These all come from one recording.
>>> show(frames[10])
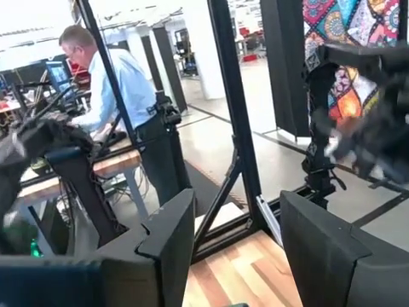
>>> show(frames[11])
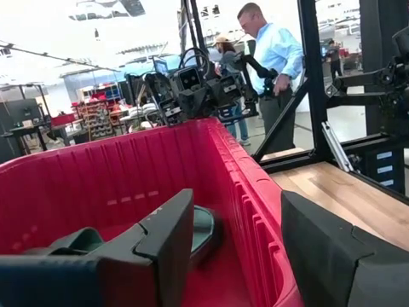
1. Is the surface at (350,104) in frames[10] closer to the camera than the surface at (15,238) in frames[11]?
nope
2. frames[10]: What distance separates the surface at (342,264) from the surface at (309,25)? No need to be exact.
3.55 m
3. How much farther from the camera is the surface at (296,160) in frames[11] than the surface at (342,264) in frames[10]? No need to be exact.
0.75 m
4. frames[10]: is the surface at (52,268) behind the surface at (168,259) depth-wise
nope
